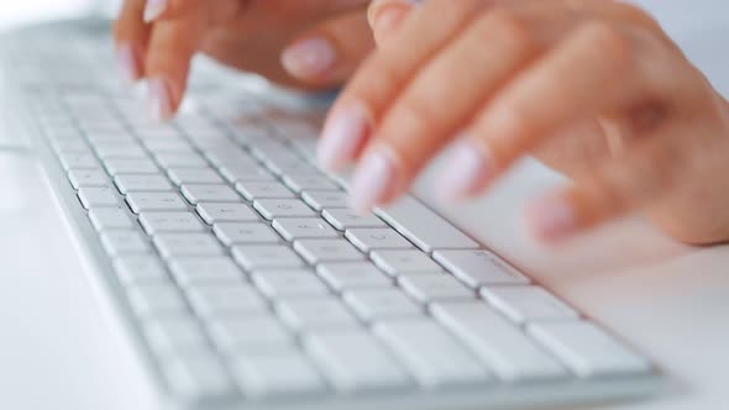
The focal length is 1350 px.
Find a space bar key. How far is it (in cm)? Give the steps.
Location: (424, 226)
Edges: (378, 209), (477, 247)
Size in the image = √((477 - 378)² + (247 - 209)²) = 106 px
Real size ≈ 3.3 cm
Depth = focal length · real size / size in the image = 1350 · 3.3 / 106 = 42.0 cm
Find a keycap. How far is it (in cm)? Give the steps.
Location: (497, 341)
Edges: (436, 303), (560, 377)
Size in the image = √((560 - 436)² + (377 - 303)²) = 144 px
Real size ≈ 3.5 cm
Depth = focal length · real size / size in the image = 1350 · 3.5 / 144 = 32.8 cm
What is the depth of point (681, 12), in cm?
60.0
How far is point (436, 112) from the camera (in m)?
0.359
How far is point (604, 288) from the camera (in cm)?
38.0
